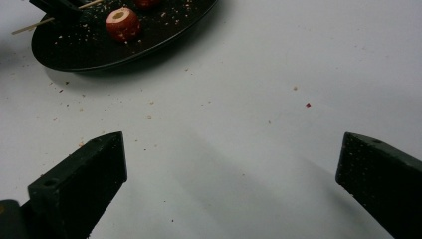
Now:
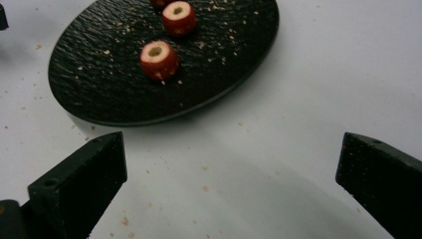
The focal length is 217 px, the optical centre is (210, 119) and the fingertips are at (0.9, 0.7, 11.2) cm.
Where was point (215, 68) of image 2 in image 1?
[169, 28]
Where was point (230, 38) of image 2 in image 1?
[186, 6]
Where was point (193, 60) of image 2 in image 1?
[154, 25]
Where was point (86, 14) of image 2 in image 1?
out of view
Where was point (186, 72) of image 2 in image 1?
[146, 34]
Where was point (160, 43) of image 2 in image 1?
[124, 9]
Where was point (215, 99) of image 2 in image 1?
[163, 42]
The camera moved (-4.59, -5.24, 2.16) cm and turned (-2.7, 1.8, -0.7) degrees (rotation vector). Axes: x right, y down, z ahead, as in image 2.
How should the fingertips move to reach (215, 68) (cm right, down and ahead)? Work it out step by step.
Same point in image 1: (169, 28)
Lens distortion: small
Corrected for the turn = (169, 28) rotated by (2.7, -1.8, 0.7) degrees = (162, 15)
Disparity in x = 162 - 215 = -53 px
Pixels from centre = 162 - 210 = -48 px
Depth = (focal length · move right - pixels from centre · move ahead) / disparity = (217 · (-4.59) - (-48) · 2.16) / (-53) = (-996.03 - (-103.68)) / (-53) = -892.35 / (-53) = 16.8 cm
Right of the camera = (x - centre x) · depth / focal length = (215 - 210) · 16.8 / 217 = 0.4 cm
Down from the camera = (y - centre y) · depth / focal length = (68 - 119) · 16.8 / 217 = -3.9 cm
Offset = (right, down, depth) - fingertips = (0.4, -3.9, 16.8) - (0.9, 0.7, 11.2) = (-0.5, -4.6, 5.6) cm
Between the fingers? no
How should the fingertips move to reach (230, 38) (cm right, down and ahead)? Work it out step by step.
Same point in image 1: (186, 6)
Lens distortion: small
Corrected for the turn = (186, 6) rotated by (2.7, -1.8, 0.7) degrees = (180, -8)
Disparity in x = 180 - 230 = -50 px
Pixels from centre = 180 - 210 = -30 px
Depth = (focal length · move right - pixels from centre · move ahead) / disparity = (217 · (-4.59) - (-30) · 2.16) / (-50) = (-996.03 - (-64.8)) / (-50) = -931.23 / (-50) = 18.6 cm
Right of the camera = (x - centre x) · depth / focal length = (230 - 210) · 18.6 / 217 = 1.7 cm
Down from the camera = (y - centre y) · depth / focal length = (38 - 119) · 18.6 / 217 = -6.9 cm
Offset = (right, down, depth) - fingertips = (1.7, -6.9, 18.6) - (0.9, 0.7, 11.2) = (0.8, -7.6, 7.4) cm
Between the fingers? no
